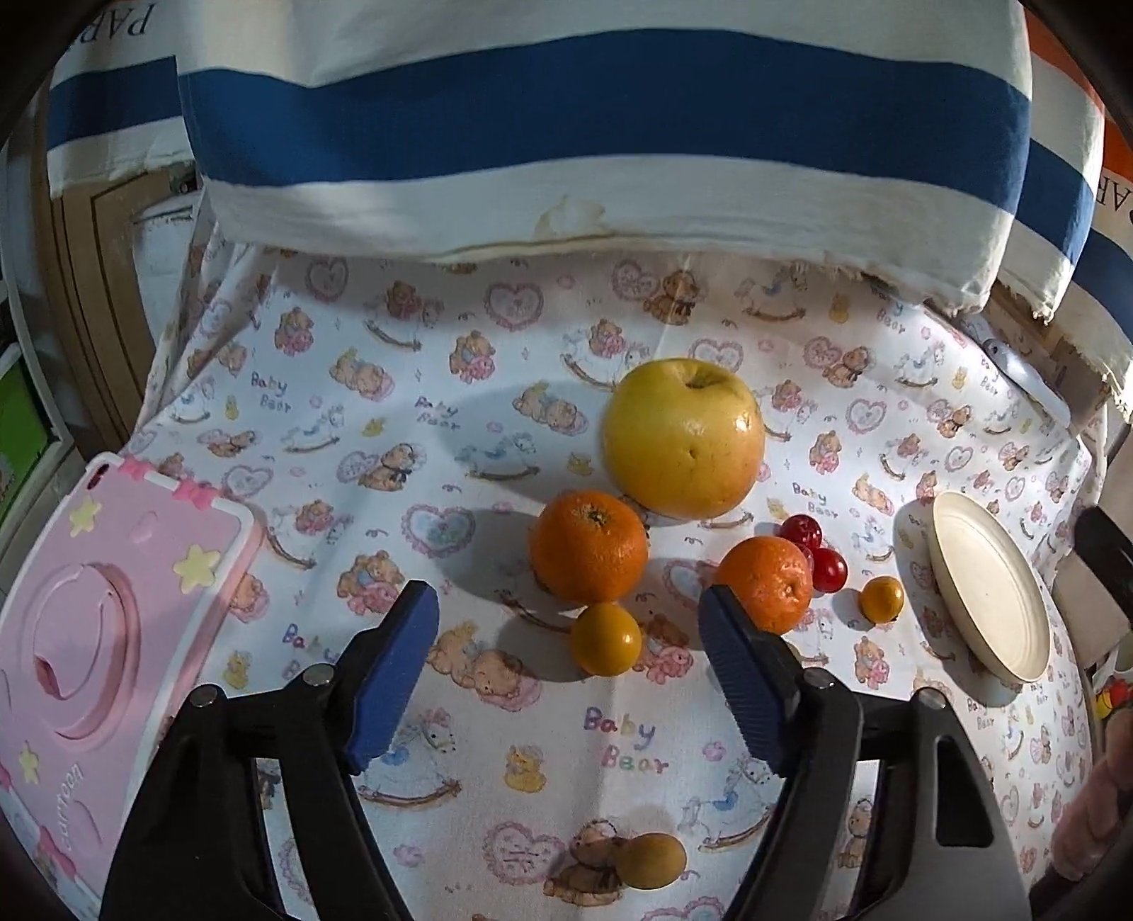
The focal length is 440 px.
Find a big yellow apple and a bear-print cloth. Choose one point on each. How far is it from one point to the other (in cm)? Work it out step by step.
Big yellow apple: pixel (682, 426), depth ≈ 19.0 cm
Bear-print cloth: pixel (418, 407), depth ≈ 26.6 cm
Difference across the image ≈ 14.8 cm
Depth difference = 26.6 - 19.0 = 7.6 cm
Straight-line distance = √(difference across the image² + depth difference²) = √(14.8² + 7.6²) = 16.6 cm
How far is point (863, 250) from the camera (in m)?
0.130
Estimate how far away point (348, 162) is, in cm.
13.4
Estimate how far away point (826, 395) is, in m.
0.264
